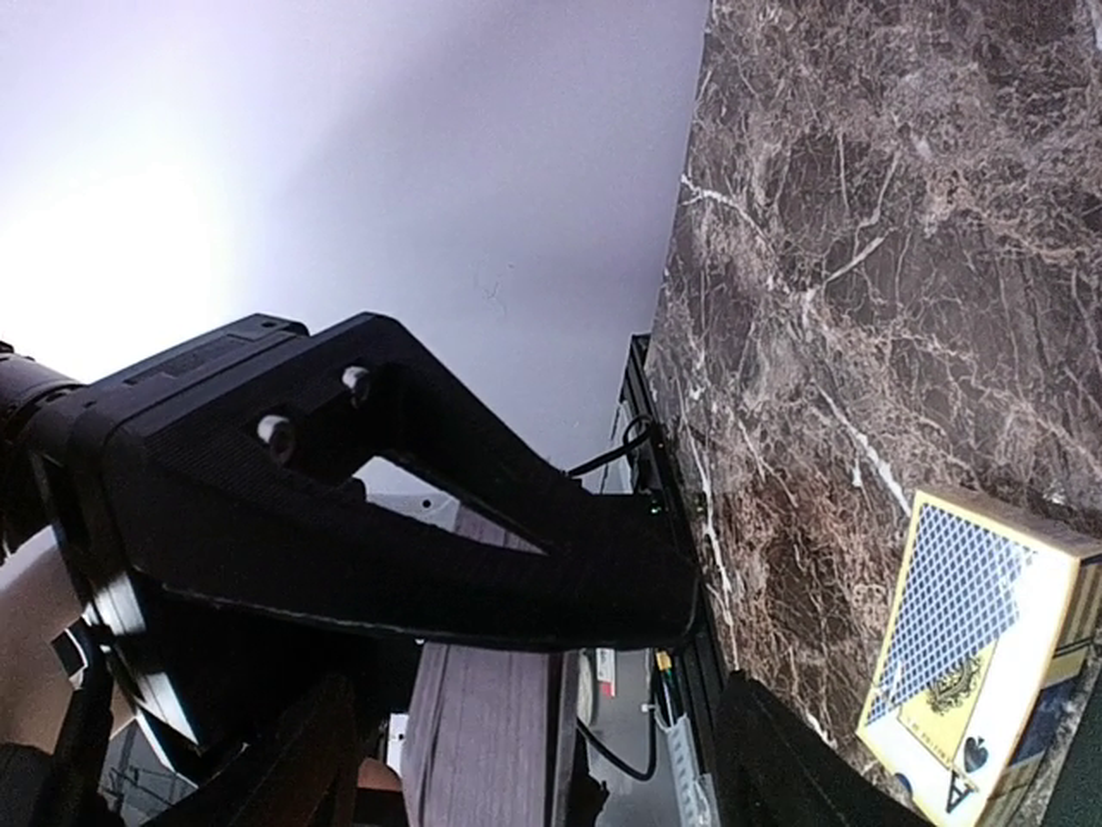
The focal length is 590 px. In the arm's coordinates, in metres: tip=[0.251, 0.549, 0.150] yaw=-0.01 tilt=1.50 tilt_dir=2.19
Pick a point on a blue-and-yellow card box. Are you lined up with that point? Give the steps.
Blue-and-yellow card box: pixel (992, 621)
Where the gripper would land if lowered vertically: (537, 713)
Error right in the picture ≈ -0.005 m, ignoring height (the point only appears right of the landing spot because of the viewpoint)
Error up in the picture ≈ 0.009 m
Picture right, in the arm's axes = (cos(yaw), sin(yaw)) = (cos(-0.01), sin(-0.01)) = (1.000, -0.010)
Picture up, in the arm's axes = (-sin(yaw), cos(yaw)) = (0.010, 1.000)
Move = error right * picture right + error up * picture up = -0.005 * (1.000, -0.010) + 0.009 * (0.010, 1.000) = (-0.005, 0.009) m
Target = tip + move = (0.251, 0.549) + (-0.005, 0.009) = (0.246, 0.558) m
Length of the move = sqrt((-0.005)^2 + 0.009^2) = 0.010 m
Lined up (within 0.02 m)? 0.010 < 0.02, so yes
